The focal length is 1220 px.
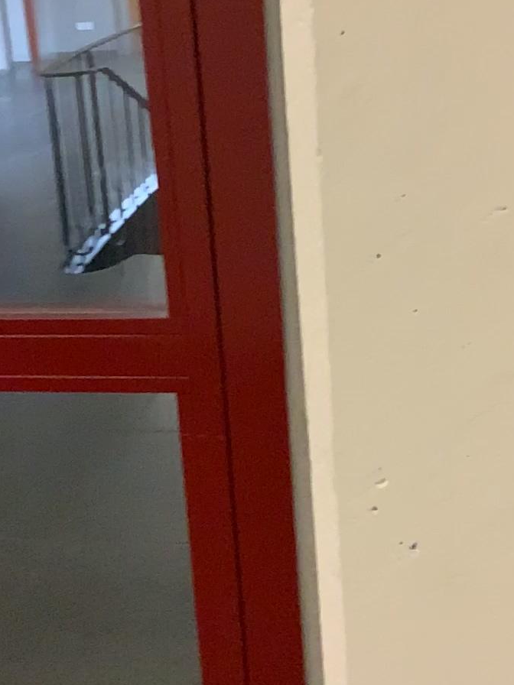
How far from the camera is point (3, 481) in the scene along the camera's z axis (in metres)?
3.53

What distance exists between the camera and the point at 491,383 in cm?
66

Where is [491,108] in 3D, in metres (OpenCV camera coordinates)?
(0.12, -0.12, 0.61)

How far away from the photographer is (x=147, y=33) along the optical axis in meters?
1.28

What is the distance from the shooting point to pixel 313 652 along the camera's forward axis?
86 centimetres

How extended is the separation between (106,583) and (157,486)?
539 mm

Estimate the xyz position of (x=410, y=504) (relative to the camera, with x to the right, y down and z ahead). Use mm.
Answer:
(87, 91, 693)

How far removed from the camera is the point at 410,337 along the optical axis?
25.9 inches

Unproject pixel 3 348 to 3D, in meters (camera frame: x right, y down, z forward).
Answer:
(-0.29, 0.01, 1.40)

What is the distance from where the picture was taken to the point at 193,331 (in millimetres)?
1354

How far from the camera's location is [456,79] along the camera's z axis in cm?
61

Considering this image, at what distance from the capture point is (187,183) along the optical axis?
129cm

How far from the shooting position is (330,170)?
0.64 metres
